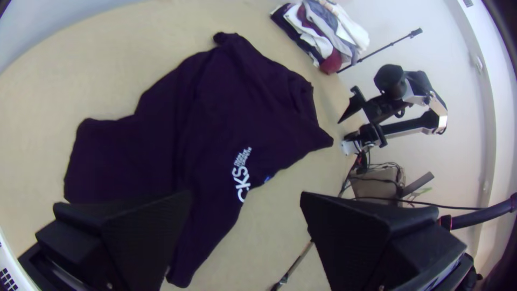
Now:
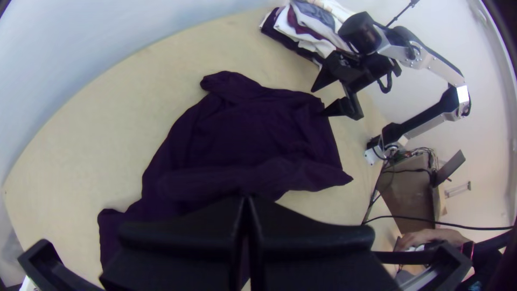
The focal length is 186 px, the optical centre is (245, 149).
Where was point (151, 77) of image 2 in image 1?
[169, 21]
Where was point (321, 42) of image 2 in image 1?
[322, 38]
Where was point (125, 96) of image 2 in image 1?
[141, 28]
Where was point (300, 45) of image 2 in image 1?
[302, 37]
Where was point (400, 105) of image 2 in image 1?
hidden
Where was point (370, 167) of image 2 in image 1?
[345, 158]
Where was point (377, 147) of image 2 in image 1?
[355, 141]
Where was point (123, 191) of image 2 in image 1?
[114, 106]
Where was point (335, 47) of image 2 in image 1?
[332, 46]
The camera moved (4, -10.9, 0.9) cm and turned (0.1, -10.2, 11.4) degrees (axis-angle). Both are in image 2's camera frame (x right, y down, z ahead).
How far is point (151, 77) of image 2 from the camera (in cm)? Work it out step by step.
Match in image 1: (169, 21)
Lens distortion: too large to triangulate
Depth ≈ 37.1 cm
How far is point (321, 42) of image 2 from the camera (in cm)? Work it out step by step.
Match in image 1: (322, 38)
Lens distortion: too large to triangulate
Depth ≈ 47.5 cm
